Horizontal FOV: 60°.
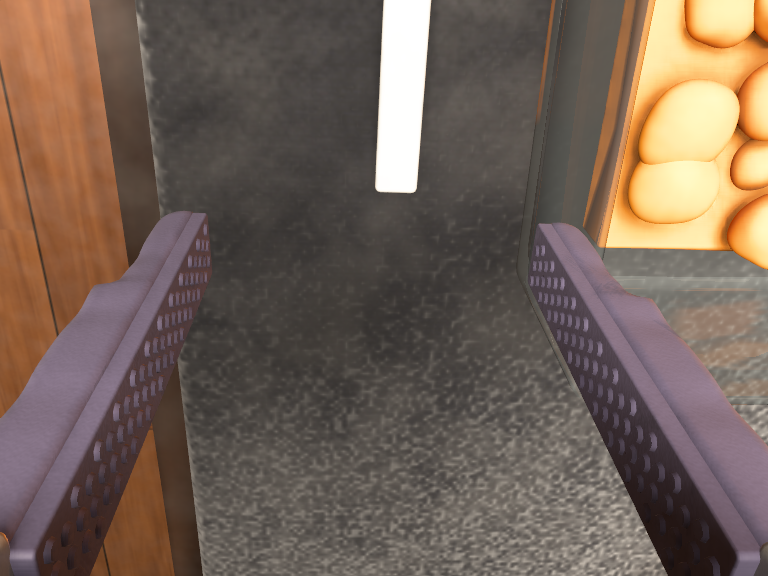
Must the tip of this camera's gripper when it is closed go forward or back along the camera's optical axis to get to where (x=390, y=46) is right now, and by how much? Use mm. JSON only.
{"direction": "forward", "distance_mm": 88}

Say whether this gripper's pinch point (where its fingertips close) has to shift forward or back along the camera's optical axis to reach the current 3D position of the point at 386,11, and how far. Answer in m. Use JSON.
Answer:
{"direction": "forward", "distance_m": 0.082}

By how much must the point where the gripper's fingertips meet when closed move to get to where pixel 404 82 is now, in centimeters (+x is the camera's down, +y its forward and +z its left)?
(-7.1, 9.5, -1.1)

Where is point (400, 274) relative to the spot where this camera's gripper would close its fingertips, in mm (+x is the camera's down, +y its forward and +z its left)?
(4, 141, -10)

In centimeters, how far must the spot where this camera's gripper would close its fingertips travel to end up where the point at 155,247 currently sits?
5.3

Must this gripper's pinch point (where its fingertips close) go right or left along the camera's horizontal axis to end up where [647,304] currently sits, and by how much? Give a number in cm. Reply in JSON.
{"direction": "right", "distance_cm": 5.4}

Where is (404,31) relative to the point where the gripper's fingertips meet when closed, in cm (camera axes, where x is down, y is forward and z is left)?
(-8.7, 8.6, -1.1)

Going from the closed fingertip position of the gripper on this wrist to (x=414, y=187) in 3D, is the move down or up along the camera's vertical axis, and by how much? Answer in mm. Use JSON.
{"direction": "up", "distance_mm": 33}

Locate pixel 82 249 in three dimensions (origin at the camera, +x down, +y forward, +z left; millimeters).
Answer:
(-63, 1084, 490)

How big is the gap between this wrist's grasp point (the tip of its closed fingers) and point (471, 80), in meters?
0.130

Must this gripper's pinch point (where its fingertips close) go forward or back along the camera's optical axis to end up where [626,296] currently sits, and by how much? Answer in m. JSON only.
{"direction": "back", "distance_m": 0.036}

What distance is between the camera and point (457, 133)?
27.8 centimetres

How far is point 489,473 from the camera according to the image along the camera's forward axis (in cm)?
37.0

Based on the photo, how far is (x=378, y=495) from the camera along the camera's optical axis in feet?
1.228

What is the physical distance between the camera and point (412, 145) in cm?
27.5

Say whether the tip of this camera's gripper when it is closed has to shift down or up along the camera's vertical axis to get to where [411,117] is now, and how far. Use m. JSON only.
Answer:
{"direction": "up", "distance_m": 0.059}

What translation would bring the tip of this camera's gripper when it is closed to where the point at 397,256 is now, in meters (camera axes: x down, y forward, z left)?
(-0.004, 0.136, -0.009)

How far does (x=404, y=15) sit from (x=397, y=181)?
0.214ft
